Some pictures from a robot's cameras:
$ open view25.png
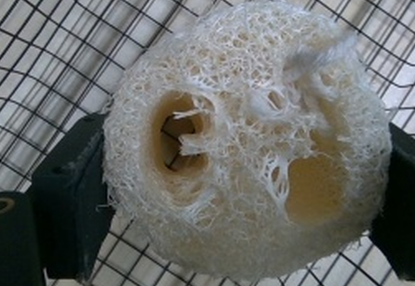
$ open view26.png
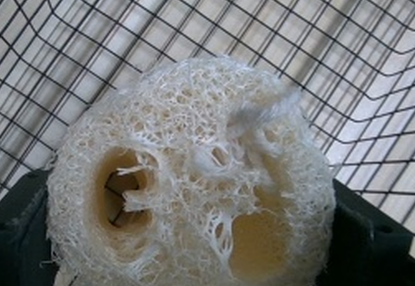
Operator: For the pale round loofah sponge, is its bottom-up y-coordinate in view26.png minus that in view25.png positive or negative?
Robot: Negative.
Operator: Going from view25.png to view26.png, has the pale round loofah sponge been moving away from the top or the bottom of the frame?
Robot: The top.
